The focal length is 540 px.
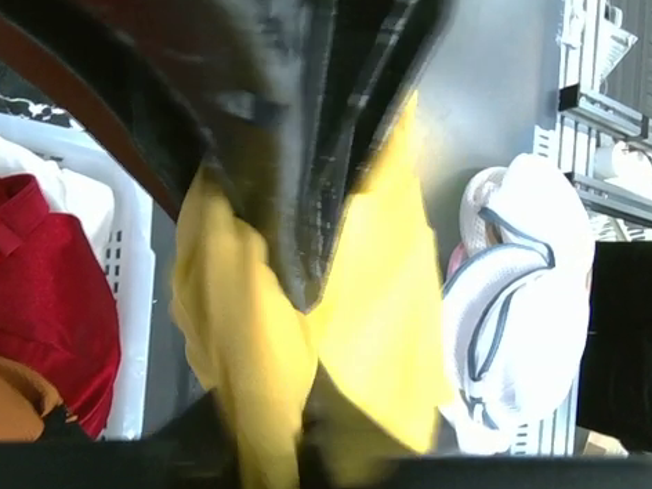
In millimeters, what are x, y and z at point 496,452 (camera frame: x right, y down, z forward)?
(184, 225, 578)

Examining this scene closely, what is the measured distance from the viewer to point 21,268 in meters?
0.240

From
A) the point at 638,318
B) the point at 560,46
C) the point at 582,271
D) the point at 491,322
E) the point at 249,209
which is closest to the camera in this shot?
the point at 249,209

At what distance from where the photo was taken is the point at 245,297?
8.8 centimetres

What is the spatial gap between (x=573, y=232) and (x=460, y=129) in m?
0.167

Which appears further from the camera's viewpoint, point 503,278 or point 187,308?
point 503,278

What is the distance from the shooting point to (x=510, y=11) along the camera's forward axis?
664 mm

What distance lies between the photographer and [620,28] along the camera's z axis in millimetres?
2149

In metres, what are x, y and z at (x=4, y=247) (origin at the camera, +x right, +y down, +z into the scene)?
(-0.144, 0.001, 0.231)

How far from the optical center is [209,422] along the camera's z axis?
0.280 ft

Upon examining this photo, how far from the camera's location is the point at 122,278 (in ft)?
1.024

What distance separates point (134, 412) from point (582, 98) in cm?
66.4

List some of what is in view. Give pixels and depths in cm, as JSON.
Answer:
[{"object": "red garment", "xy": [13, 292], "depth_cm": 23.5}, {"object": "yellow fabric", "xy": [261, 347], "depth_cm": 8.4}]

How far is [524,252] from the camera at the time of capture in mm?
544

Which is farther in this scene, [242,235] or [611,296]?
[611,296]

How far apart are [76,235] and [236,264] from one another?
0.221 metres

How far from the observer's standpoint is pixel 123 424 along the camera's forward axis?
11.86 inches

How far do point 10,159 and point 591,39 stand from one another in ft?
2.412
